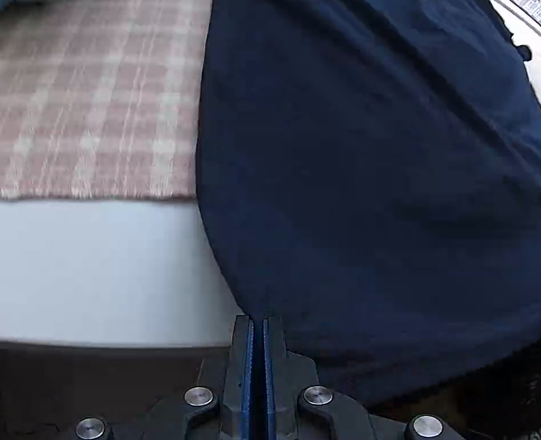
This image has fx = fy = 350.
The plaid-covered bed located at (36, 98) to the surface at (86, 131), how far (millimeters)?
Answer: about 51 millimeters
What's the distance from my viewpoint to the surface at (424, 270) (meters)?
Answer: about 0.211 meters
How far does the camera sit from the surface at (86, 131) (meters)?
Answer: about 0.187 meters
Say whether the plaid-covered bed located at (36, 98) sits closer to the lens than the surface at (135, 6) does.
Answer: yes
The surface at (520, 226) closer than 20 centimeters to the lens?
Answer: no
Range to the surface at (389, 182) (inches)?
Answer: about 9.0 inches
